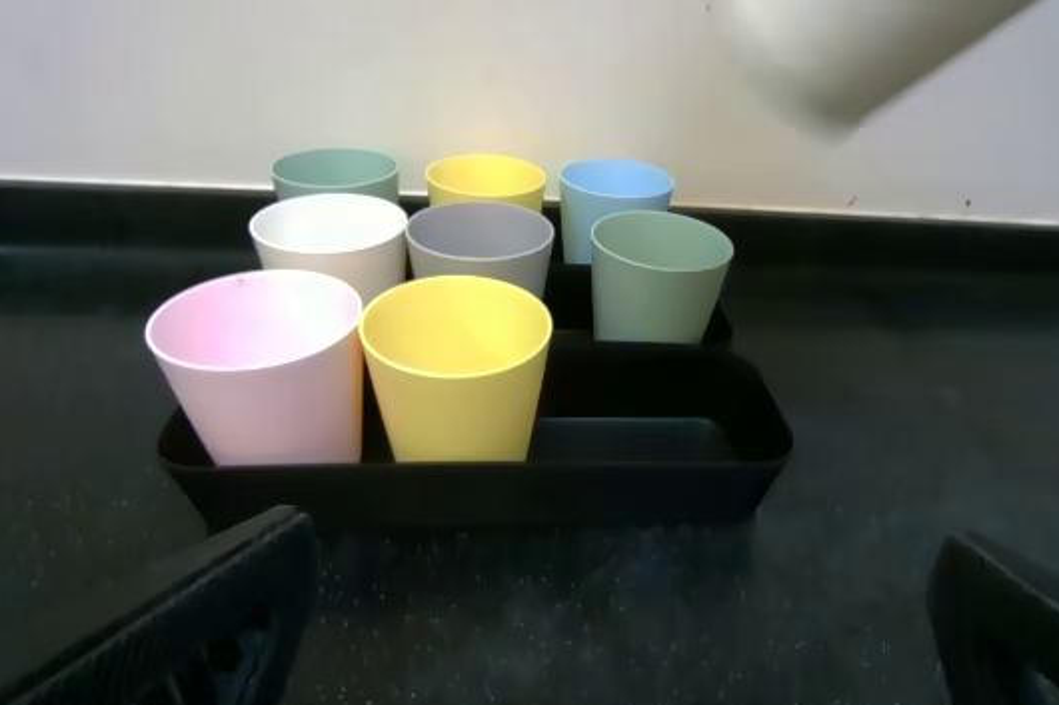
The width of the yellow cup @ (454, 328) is 63 millimetres.
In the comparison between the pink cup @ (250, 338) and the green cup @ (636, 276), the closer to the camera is the pink cup.
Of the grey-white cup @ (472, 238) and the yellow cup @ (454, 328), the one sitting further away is the grey-white cup.
